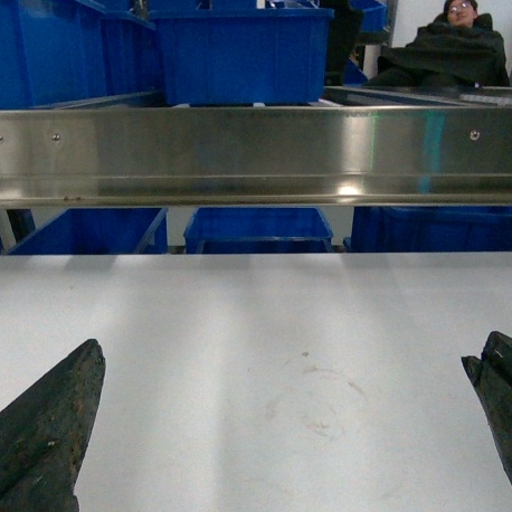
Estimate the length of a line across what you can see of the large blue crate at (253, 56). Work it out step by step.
Physical size ~ 31.5 cm
Edge pixels: (162, 58), (324, 55)
Apparent size = sqrt((324 - 162)**2 + (58 - 55)**2) = 162 px
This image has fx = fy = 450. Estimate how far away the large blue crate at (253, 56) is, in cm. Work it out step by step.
Distance = focal length * physical size / apparent size = 450 * 31.5 / 162 = 87.5 cm
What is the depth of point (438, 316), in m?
0.446
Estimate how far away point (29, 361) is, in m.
0.392
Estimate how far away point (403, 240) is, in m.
0.834
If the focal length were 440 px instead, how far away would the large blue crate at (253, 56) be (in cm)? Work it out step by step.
Distance = focal length * physical size / apparent size = 440 * 31.5 / 162 = 85.6 cm
